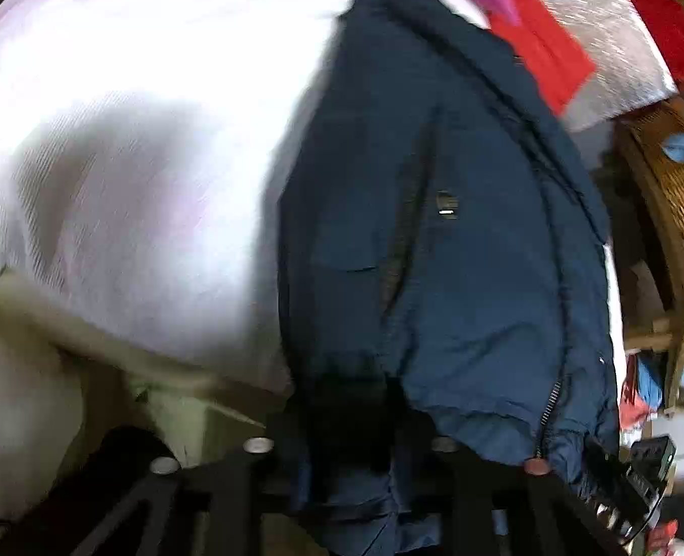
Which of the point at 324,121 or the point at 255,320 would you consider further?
the point at 324,121

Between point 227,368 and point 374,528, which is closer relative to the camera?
point 374,528

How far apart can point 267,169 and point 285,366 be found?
0.084 m

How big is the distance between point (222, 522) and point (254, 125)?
0.146 m

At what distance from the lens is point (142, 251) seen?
0.316ft

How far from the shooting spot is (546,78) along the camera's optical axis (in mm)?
649

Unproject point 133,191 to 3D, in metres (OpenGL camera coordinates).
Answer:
(-0.080, 0.035, -0.097)

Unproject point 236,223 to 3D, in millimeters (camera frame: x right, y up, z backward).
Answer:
(-42, 22, -116)

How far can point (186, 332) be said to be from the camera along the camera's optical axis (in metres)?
0.101

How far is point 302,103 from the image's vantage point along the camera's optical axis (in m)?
0.142

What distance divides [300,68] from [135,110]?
0.092 meters

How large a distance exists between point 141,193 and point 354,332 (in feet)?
0.320

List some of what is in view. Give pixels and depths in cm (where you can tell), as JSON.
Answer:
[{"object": "wicker basket", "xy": [675, 189]}, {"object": "zipper", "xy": [549, 411]}, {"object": "navy jacket", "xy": [473, 264]}, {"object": "white towel", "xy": [120, 164], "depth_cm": 9.5}]

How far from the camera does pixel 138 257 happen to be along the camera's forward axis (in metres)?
0.095

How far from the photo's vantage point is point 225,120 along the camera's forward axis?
121mm

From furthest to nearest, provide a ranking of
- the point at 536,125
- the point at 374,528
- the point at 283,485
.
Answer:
1. the point at 536,125
2. the point at 374,528
3. the point at 283,485

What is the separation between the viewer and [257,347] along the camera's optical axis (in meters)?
0.114

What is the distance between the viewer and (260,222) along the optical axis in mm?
121
